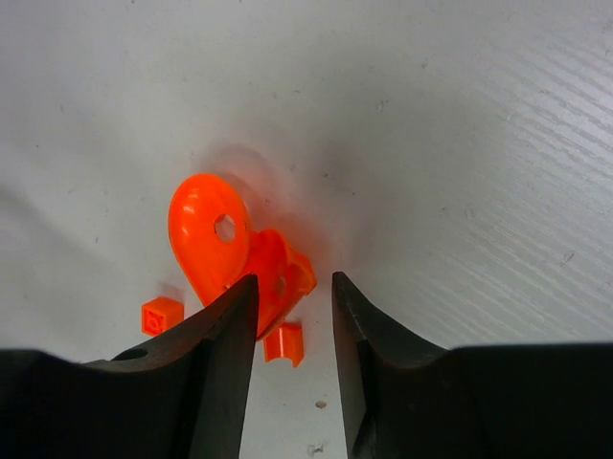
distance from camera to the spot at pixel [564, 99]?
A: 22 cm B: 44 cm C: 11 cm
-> C: 11 cm
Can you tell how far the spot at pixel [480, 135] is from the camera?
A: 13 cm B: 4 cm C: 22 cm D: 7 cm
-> A: 13 cm
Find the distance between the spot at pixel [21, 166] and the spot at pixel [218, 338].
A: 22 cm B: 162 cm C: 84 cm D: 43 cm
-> A: 22 cm
